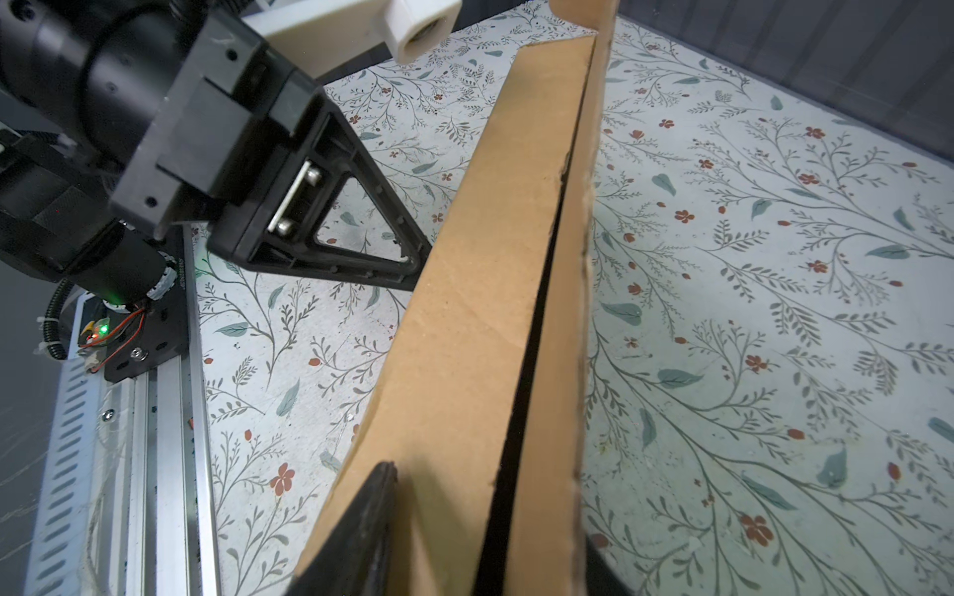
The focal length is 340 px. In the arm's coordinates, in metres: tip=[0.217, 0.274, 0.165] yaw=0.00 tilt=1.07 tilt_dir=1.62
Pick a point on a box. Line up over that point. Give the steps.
Box: at (475, 408)
Going straight down, the gripper lands at: (456, 481)
Offset right in the image ≈ 0.006 m
Offset up in the image ≈ 0.019 m
Image right, in the arm's axes = (cos(yaw), sin(yaw)) = (cos(0.00), sin(0.00)) = (1.000, 0.000)
Image up, in the arm's axes = (-sin(yaw), cos(yaw)) = (0.000, 1.000)
Move = offset right × image right + offset up × image up = 0.006 × (1.000, 0.000) + 0.019 × (0.000, 1.000) = (0.006, 0.019) m
Target = tip + move = (0.217, 0.274) + (0.006, 0.019) = (0.223, 0.293) m
Distance to move = √(0.006² + 0.019²) = 0.01992 m
Lined up to begin with (within 0.02 m)? 0.01992 < 0.02, so yes
